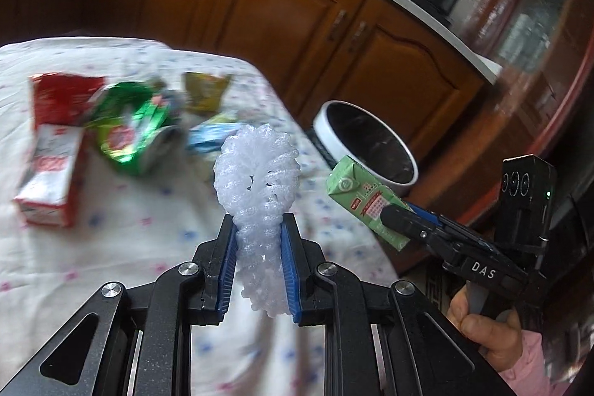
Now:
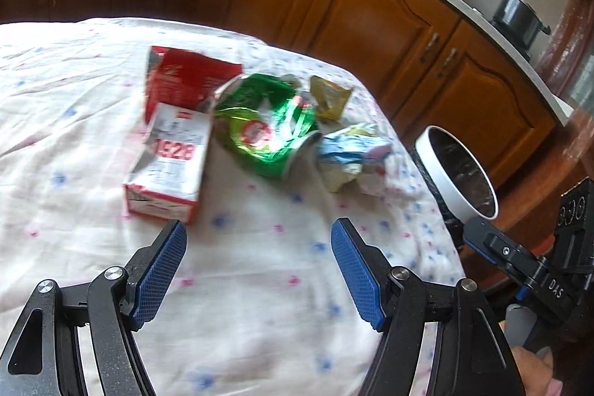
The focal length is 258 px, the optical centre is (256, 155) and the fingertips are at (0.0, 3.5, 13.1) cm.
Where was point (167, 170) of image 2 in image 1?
[44, 182]
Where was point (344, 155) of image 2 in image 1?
[205, 144]
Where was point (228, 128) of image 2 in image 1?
[97, 136]
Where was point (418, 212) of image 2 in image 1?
[312, 189]
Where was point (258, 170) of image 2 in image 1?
[125, 170]
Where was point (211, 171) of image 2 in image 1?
[86, 177]
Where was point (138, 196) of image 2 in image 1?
[25, 207]
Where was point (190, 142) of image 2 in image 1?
[64, 154]
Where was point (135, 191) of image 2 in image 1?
[21, 203]
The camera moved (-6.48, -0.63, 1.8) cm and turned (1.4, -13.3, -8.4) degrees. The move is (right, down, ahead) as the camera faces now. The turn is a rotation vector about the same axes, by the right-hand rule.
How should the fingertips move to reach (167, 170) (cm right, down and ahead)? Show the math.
Same point in image 1: (44, 182)
Lens distortion: too large to triangulate
Depth by eye: about 15.5 cm
Right of the camera: about -5.6 cm
Down from the camera: about 0.9 cm
From the fingertips = (right, down, depth) - fingertips = (-5.6, 0.9, 15.5) - (0.0, 3.5, 13.1) = (-5.6, -2.6, 2.4) cm
Would closing now pinch that exact spot? no
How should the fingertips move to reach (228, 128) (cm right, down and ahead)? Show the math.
Same point in image 1: (97, 136)
Lens distortion: too large to triangulate
Depth by eye: about 20.7 cm
Right of the camera = (x - centre x) * depth / focal length = (228 - 256) * 20.7 / 258 = -2.2 cm
Down from the camera = (y - centre y) * depth / focal length = (128 - 155) * 20.7 / 258 = -2.2 cm
From the fingertips = (right, down, depth) - fingertips = (-2.2, -2.2, 20.7) - (0.0, 3.5, 13.1) = (-2.2, -5.7, 7.6) cm
Would closing now pinch that exact spot? no
